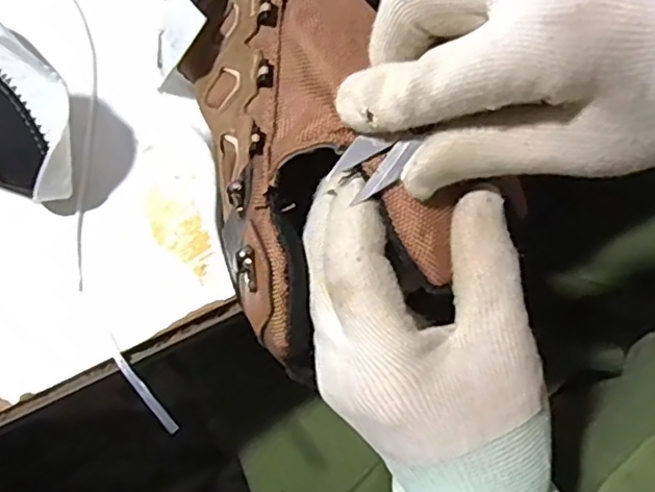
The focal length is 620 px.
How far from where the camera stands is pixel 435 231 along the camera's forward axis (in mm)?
214

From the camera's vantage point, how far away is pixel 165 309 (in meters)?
0.370

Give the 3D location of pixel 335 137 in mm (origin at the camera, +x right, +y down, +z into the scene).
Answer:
(3, -38, 215)

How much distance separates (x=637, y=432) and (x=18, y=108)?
0.340 meters

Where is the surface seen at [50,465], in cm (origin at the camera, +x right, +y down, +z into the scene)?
(-41.2, 32.3, 92.8)

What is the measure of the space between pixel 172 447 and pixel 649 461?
85.3 centimetres

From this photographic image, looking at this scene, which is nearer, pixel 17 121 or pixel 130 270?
pixel 17 121

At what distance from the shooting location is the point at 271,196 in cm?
22.6

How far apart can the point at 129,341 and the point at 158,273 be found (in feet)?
0.141

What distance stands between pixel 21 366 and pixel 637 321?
1.617ft

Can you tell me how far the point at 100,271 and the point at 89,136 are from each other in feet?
0.298

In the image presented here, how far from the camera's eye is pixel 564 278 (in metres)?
0.584

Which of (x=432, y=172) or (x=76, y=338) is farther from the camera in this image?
(x=76, y=338)

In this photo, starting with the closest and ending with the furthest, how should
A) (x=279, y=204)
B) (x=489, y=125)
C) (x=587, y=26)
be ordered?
1. (x=587, y=26)
2. (x=489, y=125)
3. (x=279, y=204)

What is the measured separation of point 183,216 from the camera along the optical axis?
15.07 inches

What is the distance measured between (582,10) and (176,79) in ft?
0.638

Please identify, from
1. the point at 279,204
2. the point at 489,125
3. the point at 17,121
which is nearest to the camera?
the point at 489,125

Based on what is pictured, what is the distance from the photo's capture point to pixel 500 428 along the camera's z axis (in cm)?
20.4

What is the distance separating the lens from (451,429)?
200 millimetres

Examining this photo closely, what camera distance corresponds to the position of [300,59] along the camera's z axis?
230 mm

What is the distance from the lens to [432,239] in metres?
0.214

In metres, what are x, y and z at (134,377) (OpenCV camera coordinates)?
(-0.111, 0.075, 0.356)

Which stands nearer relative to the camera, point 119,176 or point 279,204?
point 279,204
